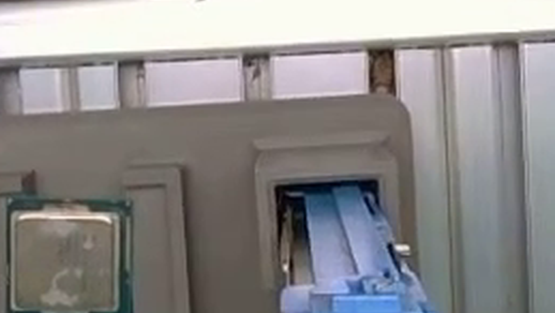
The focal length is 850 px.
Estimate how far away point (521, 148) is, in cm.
27.3
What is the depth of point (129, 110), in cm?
26.4
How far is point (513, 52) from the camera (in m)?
0.273
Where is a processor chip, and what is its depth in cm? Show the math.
Location: (69, 245)
Opposite edges: (9, 259), (125, 259)
Size in the image = 125 - 9 = 116 px
Real size ≈ 3.4 cm
Distance from the camera = focal length · real size / size in the image = 850 · 3.4 / 116 = 24.9 cm
